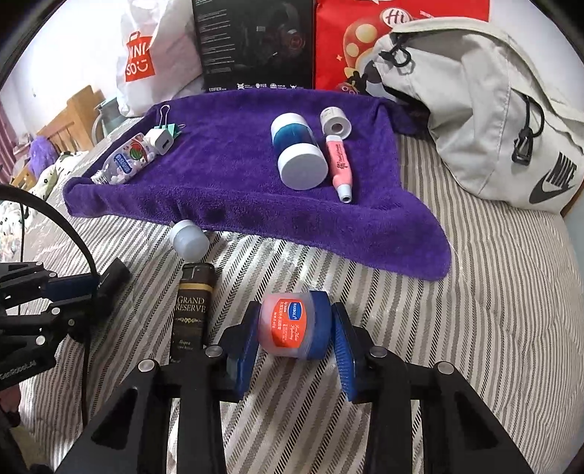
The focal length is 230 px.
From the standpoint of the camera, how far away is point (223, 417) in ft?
0.290

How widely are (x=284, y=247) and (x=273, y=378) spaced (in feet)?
0.270

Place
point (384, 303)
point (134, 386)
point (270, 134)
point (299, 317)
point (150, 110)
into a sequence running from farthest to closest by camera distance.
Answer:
1. point (150, 110)
2. point (270, 134)
3. point (384, 303)
4. point (299, 317)
5. point (134, 386)

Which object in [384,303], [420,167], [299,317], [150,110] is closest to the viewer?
[299,317]

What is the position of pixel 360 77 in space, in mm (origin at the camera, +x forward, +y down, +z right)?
(242, -214, 89)

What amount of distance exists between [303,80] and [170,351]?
37.0 centimetres

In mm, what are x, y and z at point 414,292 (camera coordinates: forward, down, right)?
(126, 34, 77)

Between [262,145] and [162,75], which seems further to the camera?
[162,75]

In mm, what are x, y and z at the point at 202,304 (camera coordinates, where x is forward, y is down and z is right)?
(120, 38, -52)

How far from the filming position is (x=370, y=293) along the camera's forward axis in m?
0.128

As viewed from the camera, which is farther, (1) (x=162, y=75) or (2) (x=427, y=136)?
(1) (x=162, y=75)

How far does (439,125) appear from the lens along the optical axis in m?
0.178

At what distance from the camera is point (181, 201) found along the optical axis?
14.1cm

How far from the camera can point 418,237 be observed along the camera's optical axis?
12.0 cm

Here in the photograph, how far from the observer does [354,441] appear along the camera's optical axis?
0.255ft

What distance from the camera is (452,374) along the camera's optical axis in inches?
2.18

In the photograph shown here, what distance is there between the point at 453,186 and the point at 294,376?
0.227m

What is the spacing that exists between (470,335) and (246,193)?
16.9cm

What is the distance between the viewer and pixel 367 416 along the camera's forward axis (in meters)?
0.086

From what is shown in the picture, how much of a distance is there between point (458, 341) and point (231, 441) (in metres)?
0.144

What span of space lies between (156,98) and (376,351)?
495mm

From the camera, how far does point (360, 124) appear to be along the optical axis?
23.6 cm

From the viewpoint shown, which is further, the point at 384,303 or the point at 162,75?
the point at 162,75
